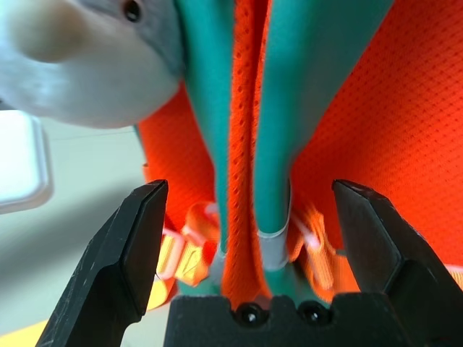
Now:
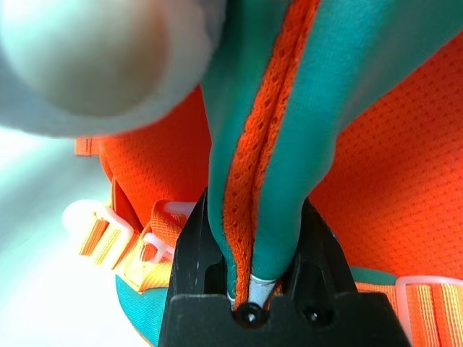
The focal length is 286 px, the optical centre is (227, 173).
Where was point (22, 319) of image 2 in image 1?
out of view
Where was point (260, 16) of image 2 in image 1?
out of view
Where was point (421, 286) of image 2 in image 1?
out of view
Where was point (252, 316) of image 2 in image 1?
on the gripper
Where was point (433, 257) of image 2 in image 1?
out of view
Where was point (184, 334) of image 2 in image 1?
on the gripper
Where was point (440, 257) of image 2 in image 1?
out of view
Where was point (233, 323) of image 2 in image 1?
on the gripper
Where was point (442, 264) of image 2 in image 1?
out of view
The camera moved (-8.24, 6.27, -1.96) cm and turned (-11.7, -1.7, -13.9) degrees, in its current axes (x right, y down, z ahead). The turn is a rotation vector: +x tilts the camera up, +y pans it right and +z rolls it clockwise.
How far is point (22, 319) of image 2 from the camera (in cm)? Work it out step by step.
In image 1: out of view, so can't triangulate
Estimated depth ≈ 19.2 cm
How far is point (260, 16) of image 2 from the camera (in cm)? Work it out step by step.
In image 1: out of view, so can't triangulate
Estimated depth ≈ 5.3 cm
